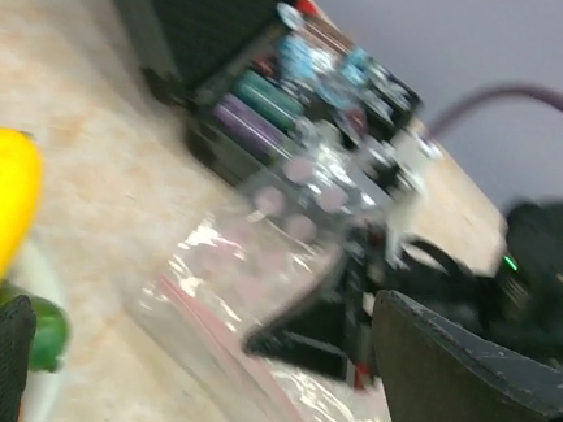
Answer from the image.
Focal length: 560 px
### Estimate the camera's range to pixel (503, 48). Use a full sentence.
From the lens, pixel (503, 48) is about 84.4 cm away.

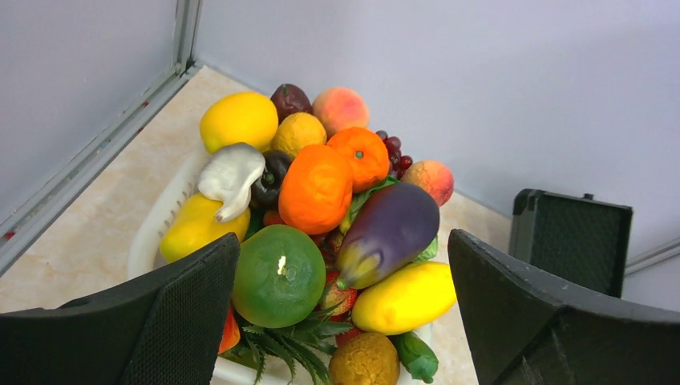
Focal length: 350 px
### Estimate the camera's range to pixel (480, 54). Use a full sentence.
From the lens, pixel (480, 54) is about 60.1 cm away.

